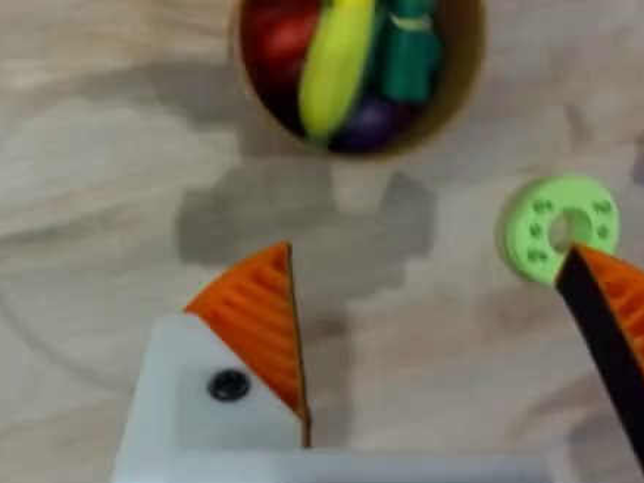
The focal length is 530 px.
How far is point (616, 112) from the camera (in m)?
0.433
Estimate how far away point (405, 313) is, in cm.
41.8
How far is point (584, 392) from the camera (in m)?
0.449
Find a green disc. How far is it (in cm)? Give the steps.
Position in the image: (566, 200)
Edges: (507, 252), (610, 198)
Size in the image = sqrt((610 - 507)**2 + (252 - 198)**2) = 116 px
Physical size ~ 9.2 cm
Distance from the camera = focal length * physical size / size in the image = 530 * 9.2 / 116 = 42.0 cm
